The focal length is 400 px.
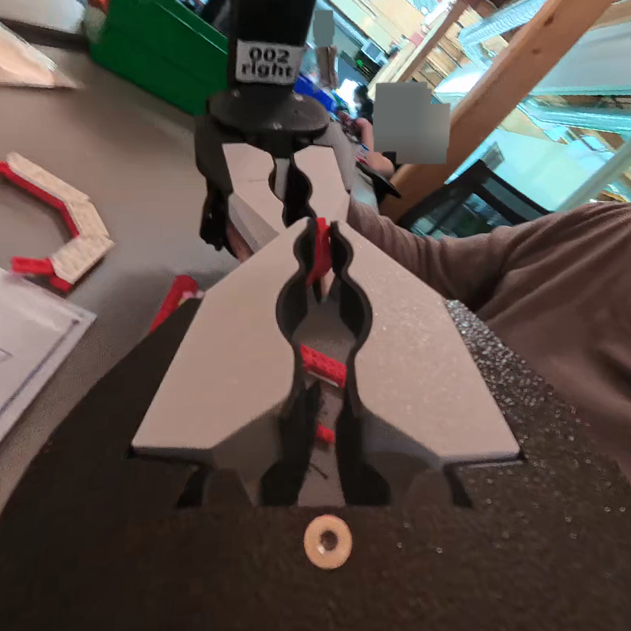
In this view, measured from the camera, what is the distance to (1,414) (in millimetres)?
156

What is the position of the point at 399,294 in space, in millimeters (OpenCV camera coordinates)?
(21, -6, 98)

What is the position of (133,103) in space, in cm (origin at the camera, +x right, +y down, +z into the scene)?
(-21.7, -25.6, 45.2)

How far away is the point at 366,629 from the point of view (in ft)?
0.16

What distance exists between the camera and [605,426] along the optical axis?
27.6 cm

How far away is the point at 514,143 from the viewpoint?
403.7 centimetres

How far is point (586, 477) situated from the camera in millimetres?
63

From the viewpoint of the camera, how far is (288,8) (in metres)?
0.19

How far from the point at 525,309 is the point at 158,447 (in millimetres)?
364

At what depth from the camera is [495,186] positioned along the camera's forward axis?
1.50 metres

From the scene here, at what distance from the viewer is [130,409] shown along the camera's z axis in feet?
0.24

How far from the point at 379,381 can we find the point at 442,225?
1794mm

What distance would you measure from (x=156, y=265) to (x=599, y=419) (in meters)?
0.32

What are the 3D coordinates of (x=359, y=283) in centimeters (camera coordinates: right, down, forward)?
(1.1, -0.9, 10.1)

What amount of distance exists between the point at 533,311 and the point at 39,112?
0.45m

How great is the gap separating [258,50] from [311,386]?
220mm

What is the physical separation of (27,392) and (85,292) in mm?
70

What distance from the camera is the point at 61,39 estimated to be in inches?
17.63
